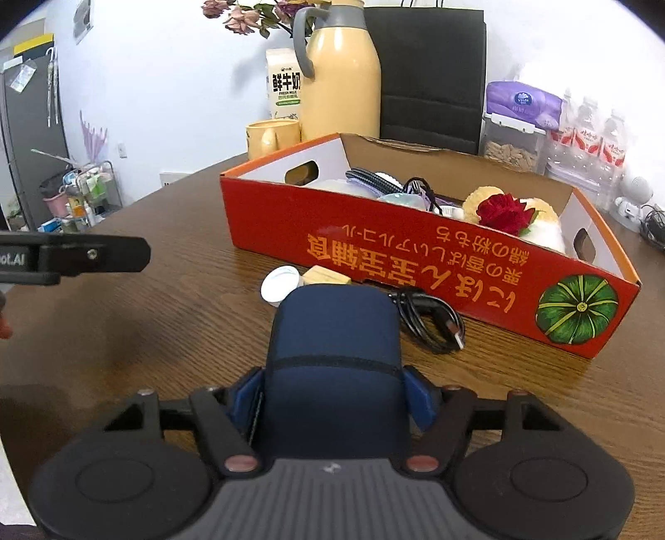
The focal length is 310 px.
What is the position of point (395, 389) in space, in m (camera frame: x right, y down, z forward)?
(0.024, 0.036, 0.119)

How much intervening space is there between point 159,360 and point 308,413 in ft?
0.41

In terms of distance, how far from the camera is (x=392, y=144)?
0.36 m

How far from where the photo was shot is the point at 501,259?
0.16 m

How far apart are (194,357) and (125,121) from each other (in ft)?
5.09

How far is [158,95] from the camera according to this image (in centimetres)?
87.7

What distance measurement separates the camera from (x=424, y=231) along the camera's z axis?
0.591 feet

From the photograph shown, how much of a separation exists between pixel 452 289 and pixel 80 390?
0.866 feet

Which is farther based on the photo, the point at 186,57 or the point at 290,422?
the point at 186,57

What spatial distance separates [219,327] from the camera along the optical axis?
0.655ft

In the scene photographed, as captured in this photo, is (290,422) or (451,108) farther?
(451,108)

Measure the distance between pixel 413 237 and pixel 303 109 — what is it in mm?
404

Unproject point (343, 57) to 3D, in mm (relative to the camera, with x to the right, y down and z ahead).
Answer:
(15, -373, 368)

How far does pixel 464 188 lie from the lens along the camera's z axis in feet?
1.15

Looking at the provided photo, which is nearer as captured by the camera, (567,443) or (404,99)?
(567,443)

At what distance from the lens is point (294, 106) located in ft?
1.78

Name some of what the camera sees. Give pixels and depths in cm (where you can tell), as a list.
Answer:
- navy blue case (333, 332): 13.6 cm
- white cap (279, 285): 21.3 cm
- small wooden block (326, 278)
- coiled black cable (428, 320)
- red cardboard box (374, 245): 20.4 cm

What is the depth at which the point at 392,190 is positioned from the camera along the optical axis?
0.839 ft
